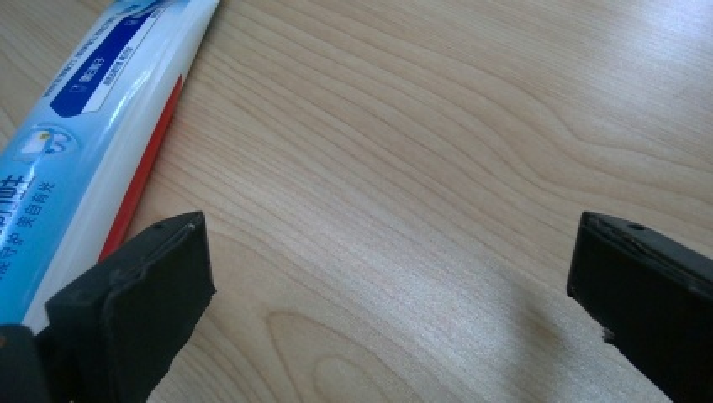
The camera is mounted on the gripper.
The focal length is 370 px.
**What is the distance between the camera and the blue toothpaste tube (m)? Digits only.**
0.106

